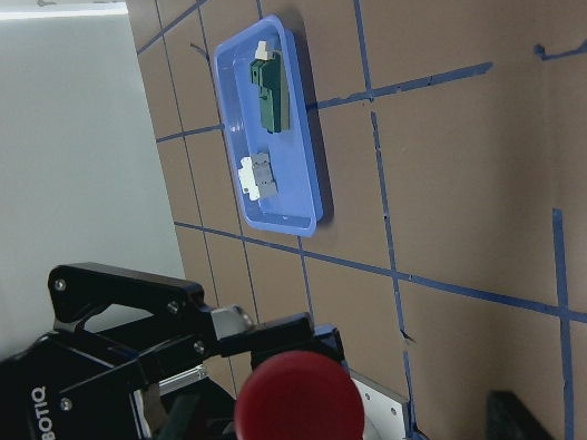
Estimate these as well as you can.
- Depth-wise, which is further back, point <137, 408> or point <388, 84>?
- point <388, 84>
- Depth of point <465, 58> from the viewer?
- 51.4 centimeters
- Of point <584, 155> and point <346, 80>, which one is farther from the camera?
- point <346, 80>
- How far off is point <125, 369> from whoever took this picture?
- 20.6 centimeters
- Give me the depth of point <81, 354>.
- 21.3 centimeters
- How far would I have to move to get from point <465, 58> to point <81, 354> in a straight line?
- 45.1 centimeters
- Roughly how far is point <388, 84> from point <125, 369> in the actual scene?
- 49.9 centimeters
